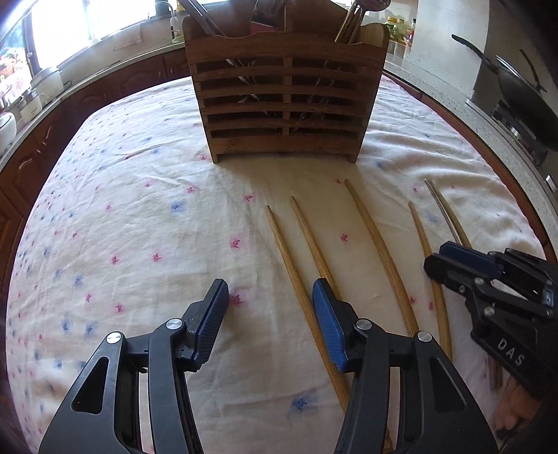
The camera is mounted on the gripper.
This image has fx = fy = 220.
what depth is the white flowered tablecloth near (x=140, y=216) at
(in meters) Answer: 0.156 meters
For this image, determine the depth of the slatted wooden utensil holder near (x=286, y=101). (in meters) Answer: 0.145 meters
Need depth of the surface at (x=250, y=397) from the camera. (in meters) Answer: 0.089 meters
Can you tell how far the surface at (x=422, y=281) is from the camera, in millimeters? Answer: 124 millimeters
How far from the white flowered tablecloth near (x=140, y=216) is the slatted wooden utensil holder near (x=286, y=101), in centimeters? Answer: 15.0 centimeters
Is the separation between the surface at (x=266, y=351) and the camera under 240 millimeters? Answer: yep
